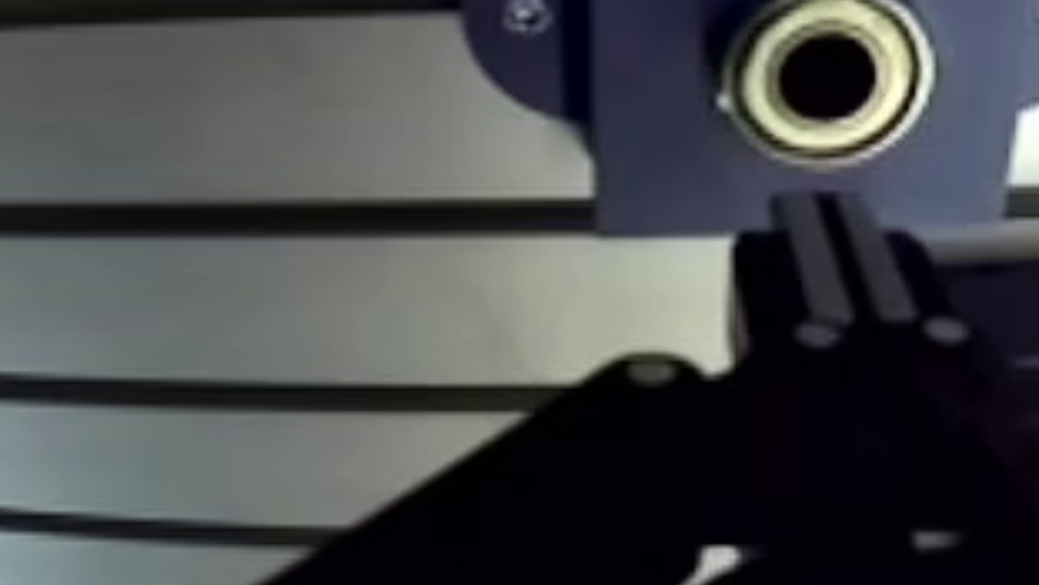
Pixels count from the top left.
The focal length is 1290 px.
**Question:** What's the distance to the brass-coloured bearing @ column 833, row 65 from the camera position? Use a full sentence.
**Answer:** Measured from the camera, the brass-coloured bearing @ column 833, row 65 is 20.4 centimeters away.

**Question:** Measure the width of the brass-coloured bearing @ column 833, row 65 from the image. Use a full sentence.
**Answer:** The brass-coloured bearing @ column 833, row 65 measures 3.3 centimeters across.

